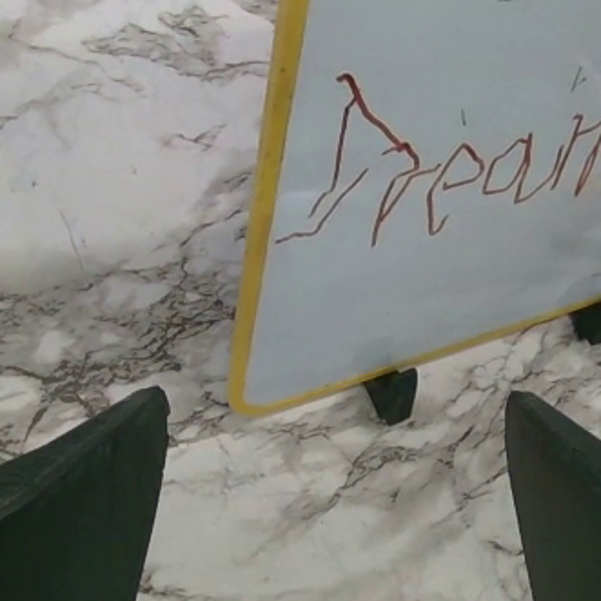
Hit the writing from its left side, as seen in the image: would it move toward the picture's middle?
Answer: no
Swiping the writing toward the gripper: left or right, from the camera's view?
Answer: left
